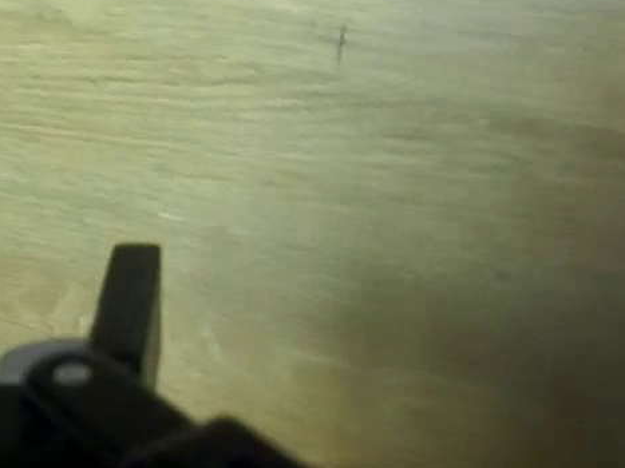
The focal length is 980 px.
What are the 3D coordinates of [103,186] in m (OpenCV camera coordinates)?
(-0.083, -0.019, 0.384)

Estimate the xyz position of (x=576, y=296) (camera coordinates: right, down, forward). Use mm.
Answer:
(92, 22, 360)

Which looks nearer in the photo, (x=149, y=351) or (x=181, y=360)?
(x=149, y=351)

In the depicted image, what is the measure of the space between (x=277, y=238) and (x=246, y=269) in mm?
19

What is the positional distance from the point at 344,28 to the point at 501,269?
10.3 cm

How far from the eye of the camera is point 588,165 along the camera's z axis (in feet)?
1.124

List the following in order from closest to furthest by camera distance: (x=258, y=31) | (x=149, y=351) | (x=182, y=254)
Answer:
(x=149, y=351)
(x=258, y=31)
(x=182, y=254)

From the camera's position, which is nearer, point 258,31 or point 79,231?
point 258,31

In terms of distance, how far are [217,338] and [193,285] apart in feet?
0.080

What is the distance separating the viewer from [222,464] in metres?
0.092

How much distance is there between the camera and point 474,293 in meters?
0.368

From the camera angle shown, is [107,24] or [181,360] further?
[181,360]

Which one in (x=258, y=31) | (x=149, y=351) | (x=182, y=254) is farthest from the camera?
(x=182, y=254)

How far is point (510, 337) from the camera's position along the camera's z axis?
37.0 cm

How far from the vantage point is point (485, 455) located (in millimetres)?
389

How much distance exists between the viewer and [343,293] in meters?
0.378

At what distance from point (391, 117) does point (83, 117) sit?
0.392ft

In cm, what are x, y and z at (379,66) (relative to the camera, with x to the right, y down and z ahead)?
(2.3, -5.9, 34.4)

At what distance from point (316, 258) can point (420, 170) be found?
0.053 meters

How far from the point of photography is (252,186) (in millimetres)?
370

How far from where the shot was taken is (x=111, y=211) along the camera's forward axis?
1.271 ft

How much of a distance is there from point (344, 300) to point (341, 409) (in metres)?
0.048

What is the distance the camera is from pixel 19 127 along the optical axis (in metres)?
0.383
